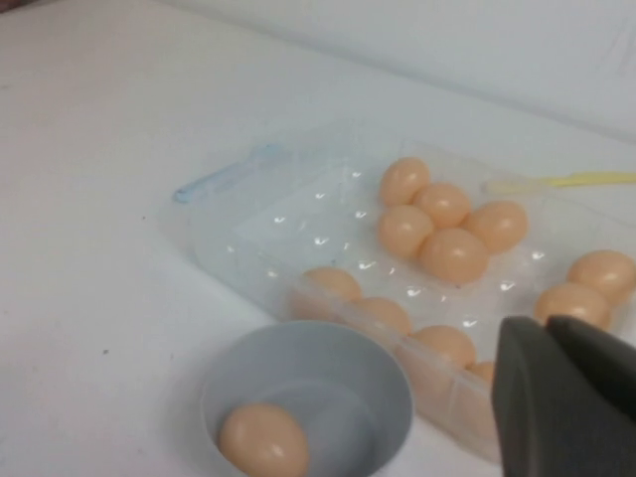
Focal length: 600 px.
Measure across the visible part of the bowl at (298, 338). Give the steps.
Real size: about 12.3 cm
Edge pixels: (209, 366), (410, 427)
Size in the image = sqrt((410 - 209)^2 + (427 - 366)^2) = 210 px
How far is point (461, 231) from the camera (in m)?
0.453
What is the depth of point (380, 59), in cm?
79.5
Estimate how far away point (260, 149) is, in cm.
65.6
